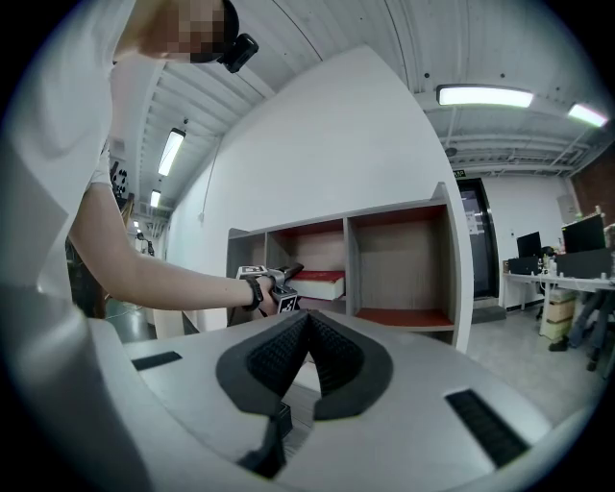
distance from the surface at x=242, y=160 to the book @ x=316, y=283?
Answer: 118.2 centimetres
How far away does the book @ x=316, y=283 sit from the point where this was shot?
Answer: 33.7 centimetres
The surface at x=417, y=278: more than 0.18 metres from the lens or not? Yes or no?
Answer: yes
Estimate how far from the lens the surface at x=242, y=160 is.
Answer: 103.3 centimetres
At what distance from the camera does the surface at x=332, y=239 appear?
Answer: 52.3 centimetres
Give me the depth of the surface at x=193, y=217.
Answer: 166.3 centimetres
